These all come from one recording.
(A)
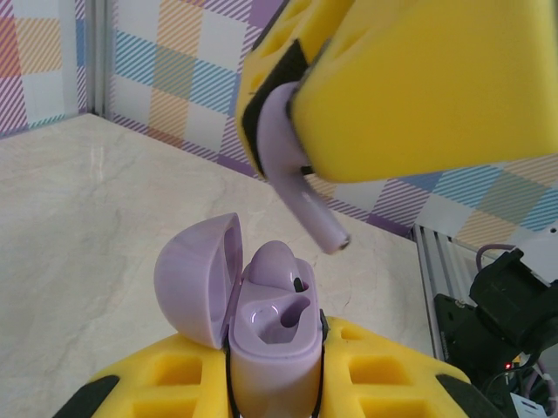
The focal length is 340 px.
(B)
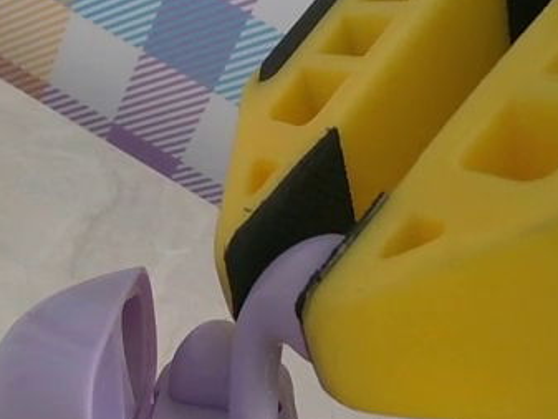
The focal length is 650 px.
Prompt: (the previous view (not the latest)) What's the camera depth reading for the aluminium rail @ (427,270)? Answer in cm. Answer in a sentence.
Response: I'd say 57.5 cm.

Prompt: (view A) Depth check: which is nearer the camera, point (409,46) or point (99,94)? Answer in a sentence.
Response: I'd say point (409,46).

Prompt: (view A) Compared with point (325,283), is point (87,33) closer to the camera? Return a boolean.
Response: False

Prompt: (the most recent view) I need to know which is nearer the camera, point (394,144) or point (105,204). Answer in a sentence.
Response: Point (394,144) sits closer.

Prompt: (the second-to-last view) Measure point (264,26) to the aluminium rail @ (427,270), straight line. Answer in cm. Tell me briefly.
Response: About 51.8 cm, straight-line.

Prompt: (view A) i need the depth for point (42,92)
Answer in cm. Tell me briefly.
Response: About 62.5 cm.

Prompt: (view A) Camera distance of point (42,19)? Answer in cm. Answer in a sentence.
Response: The depth is 57.6 cm.

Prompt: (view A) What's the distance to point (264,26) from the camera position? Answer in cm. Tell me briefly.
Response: 61.6 cm from the camera.

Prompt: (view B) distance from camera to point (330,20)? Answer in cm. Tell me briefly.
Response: 10.2 cm, roughly.

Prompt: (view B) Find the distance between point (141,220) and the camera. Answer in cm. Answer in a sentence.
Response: The camera is 56.9 cm from point (141,220).

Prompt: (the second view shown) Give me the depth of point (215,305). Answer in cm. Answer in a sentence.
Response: I'd estimate 52.2 cm.

